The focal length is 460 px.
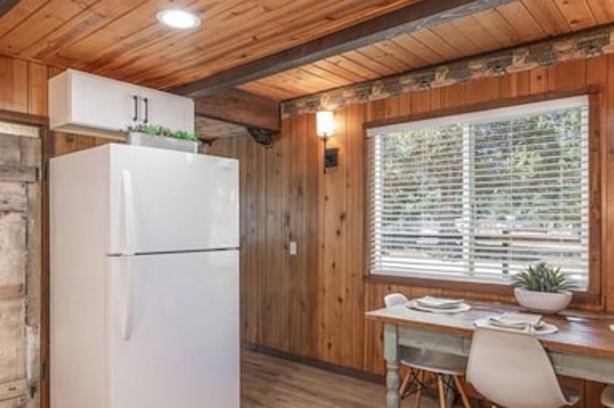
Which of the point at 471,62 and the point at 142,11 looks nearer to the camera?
the point at 142,11

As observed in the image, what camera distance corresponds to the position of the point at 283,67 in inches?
113

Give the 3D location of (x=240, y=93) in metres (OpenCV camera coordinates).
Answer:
(-0.57, -0.95, 4.06)

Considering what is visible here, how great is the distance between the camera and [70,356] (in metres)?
2.75

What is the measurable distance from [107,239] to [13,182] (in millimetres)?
918

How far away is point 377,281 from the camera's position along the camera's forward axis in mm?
3635

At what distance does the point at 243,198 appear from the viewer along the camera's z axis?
15.9ft

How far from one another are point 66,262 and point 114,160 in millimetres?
810

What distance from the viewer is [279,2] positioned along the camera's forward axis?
2.28m

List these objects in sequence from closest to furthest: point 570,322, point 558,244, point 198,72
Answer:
1. point 570,322
2. point 558,244
3. point 198,72

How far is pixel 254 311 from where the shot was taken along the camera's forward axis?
4.71 m

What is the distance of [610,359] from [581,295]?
0.88 metres

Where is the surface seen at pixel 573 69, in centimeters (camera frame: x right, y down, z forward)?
(163, -82, 273)

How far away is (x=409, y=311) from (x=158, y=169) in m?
1.66

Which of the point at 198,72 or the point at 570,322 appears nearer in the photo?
the point at 570,322

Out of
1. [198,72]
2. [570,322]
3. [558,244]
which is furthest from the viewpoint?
[198,72]

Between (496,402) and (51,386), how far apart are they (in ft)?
8.72

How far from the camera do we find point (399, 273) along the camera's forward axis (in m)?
3.56

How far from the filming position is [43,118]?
304 centimetres

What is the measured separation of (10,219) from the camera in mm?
2913

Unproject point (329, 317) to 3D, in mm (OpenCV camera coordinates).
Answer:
(205, 1014, 3968)

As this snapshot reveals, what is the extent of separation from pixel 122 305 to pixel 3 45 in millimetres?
1658

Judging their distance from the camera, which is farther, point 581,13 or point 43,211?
point 43,211
